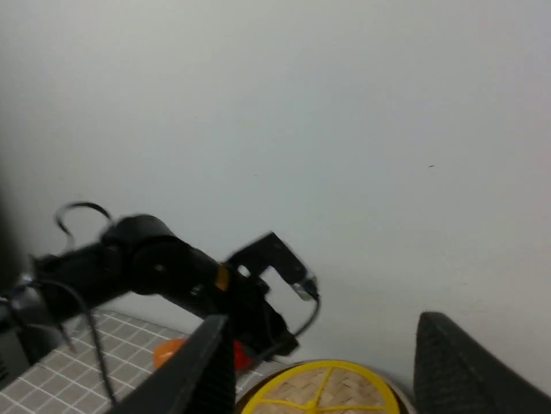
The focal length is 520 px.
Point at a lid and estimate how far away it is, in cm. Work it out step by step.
Location: (323, 391)
Opposite edges: (255, 386), (392, 386)
Size in the image = 392 − 255 = 137 px
Real size ≈ 21.2 cm
Distance = focal length × real size ÷ size in the image = 520 × 21.2 ÷ 137 = 80.5 cm
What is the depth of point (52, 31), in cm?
81.3
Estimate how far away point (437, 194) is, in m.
0.629
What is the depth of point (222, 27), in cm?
65.9
